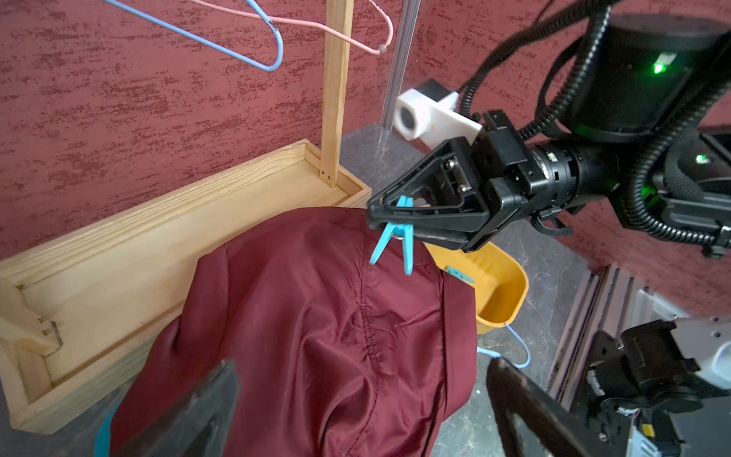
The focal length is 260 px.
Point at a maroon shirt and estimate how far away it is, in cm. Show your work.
Position in the image: (348, 341)
Opposite edges: (163, 330), (476, 334)
Apparent size = √((476 − 163)² + (334 − 330)²) = 313 px
Real size ≈ 34.9 cm
Distance = focal length × real size ÷ apparent size = 260 × 34.9 ÷ 313 = 29.0 cm
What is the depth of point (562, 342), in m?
0.467
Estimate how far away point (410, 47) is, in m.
0.738
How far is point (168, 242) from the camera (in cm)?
47.0
